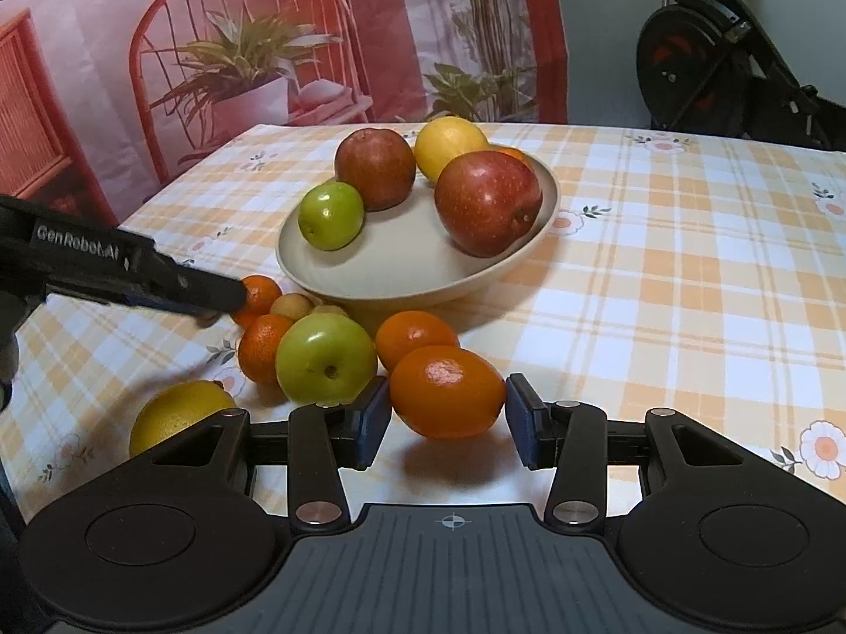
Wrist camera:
In the real scene, the mandarin at pixel (446, 392) and the bowl at pixel (401, 262) are separated by 16cm, point to point.
Side to side, the width of the green apple at pixel (333, 207) is about 5cm.
The width across the red apple at pixel (489, 196) works out to 6cm.
